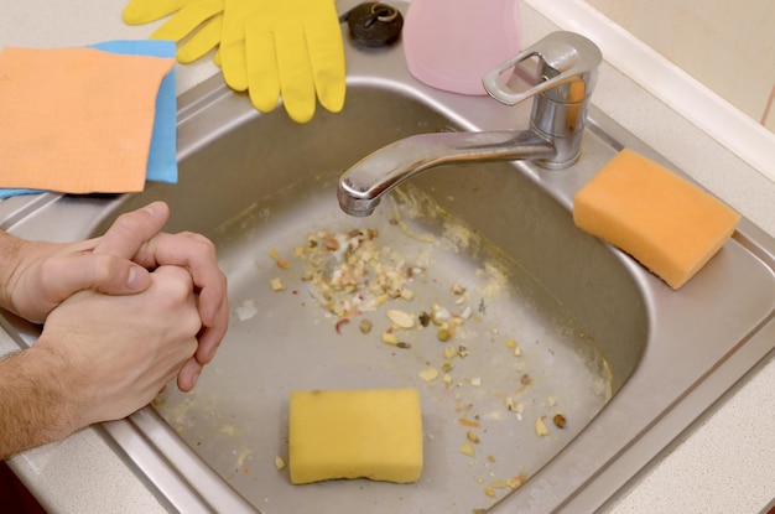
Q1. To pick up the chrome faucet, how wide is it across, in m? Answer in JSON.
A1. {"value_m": 0.058}

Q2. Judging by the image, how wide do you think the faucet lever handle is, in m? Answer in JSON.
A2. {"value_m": 0.044}

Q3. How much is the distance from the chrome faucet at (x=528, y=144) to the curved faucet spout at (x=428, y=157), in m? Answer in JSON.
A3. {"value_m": 0.103}

